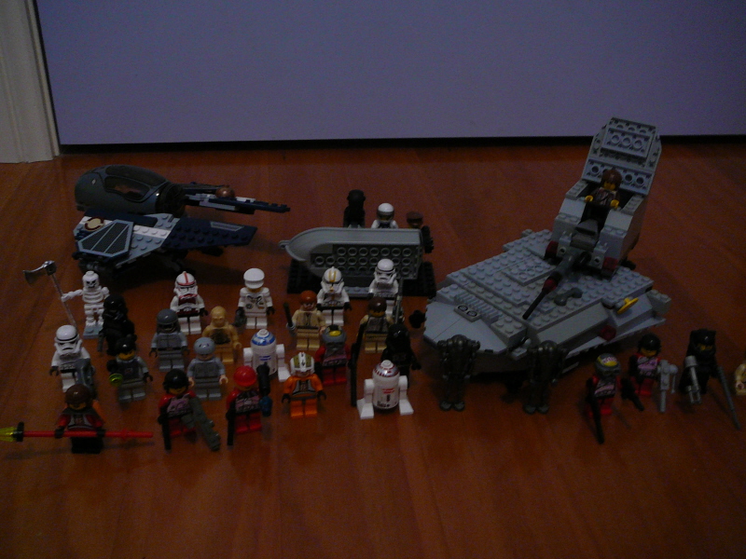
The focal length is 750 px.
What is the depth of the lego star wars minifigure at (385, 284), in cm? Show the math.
Endpoints: (385, 258), (391, 318)
True size: about 4.4 cm
Size in the image = sqrt((391 - 385)^2 + (318 - 258)^2) = 60 px
Depth = focal length * true size / size in the image = 750 * 4.4 / 60 = 55.0 cm
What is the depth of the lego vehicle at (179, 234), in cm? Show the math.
Endpoints: (77, 209), (290, 209)
True size: about 17.2 cm
Size in the image = 290 - 77 = 213 px
Depth = focal length * true size / size in the image = 750 * 17.2 / 213 = 60.6 cm
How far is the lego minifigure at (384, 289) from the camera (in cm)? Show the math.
Endpoints: (385, 258), (392, 317)
True size: about 4.4 cm
Size in the image = sqrt((392 - 385)^2 + (317 - 258)^2) = 59 px
Depth = focal length * true size / size in the image = 750 * 4.4 / 59 = 55.9 cm
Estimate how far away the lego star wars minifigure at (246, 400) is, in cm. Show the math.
Endpoints: (264, 364), (228, 445)
True size: about 5.0 cm
Size in the image = sqrt((264 - 228)^2 + (445 - 364)^2) = 89 px
Depth = focal length * true size / size in the image = 750 * 5.0 / 89 = 42.1 cm
